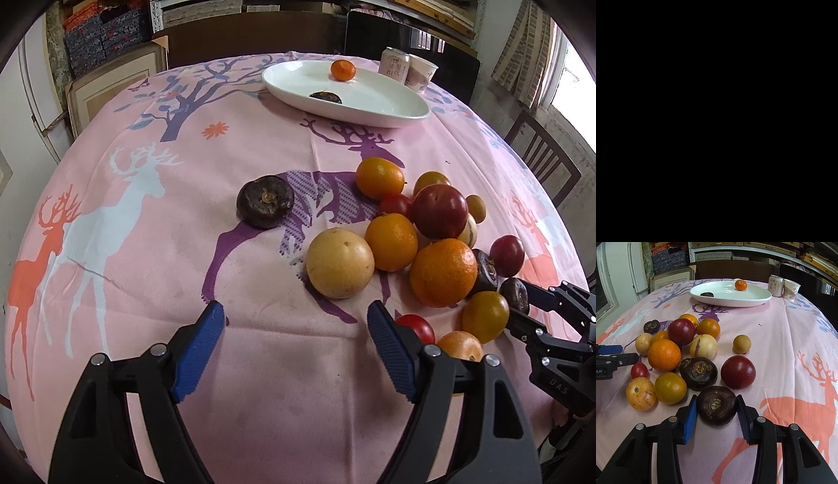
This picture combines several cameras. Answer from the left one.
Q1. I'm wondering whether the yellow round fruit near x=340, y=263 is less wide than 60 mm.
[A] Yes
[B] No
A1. A

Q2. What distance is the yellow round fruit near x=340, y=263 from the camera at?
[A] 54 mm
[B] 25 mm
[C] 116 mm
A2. C

